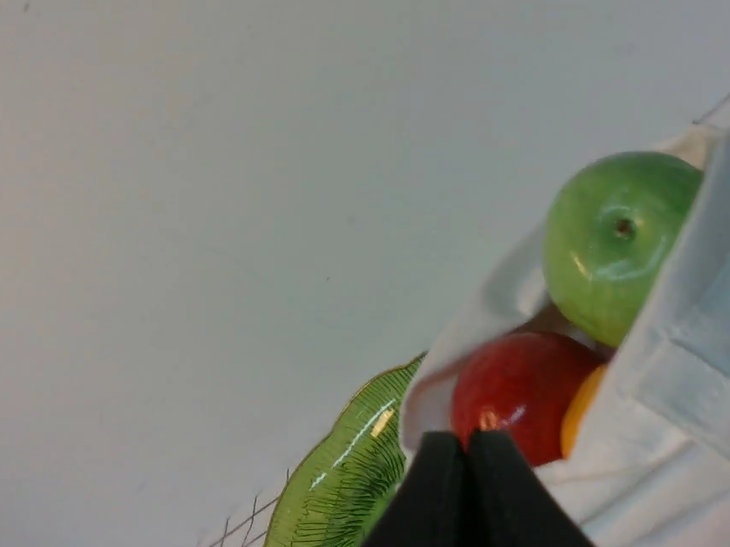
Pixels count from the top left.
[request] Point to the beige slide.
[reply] I don't see any beige slide in this image.
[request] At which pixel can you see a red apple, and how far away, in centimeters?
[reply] (x=518, y=386), 35 cm
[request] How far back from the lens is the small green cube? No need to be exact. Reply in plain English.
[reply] I can't tell, because I don't see any small green cube.
